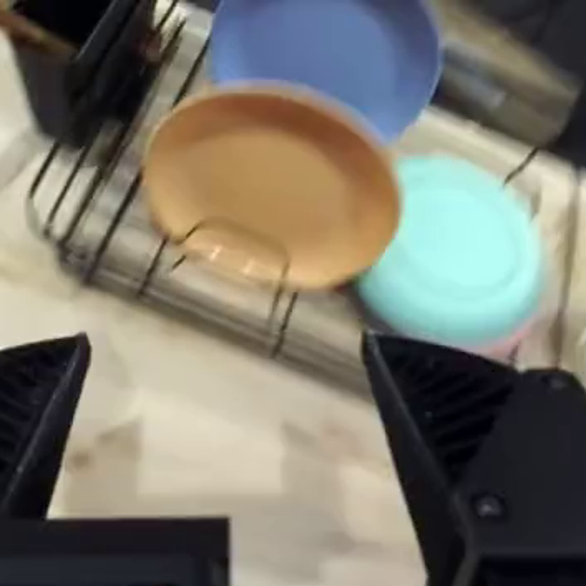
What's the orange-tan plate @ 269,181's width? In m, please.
The orange-tan plate @ 269,181: about 0.176 m.
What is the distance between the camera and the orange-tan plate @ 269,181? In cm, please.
Around 43.4 cm.
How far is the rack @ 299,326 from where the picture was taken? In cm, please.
48.4 cm or so.
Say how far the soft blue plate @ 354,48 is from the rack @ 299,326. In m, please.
Close to 0.219 m.
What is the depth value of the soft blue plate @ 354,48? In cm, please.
It's 46.6 cm away.
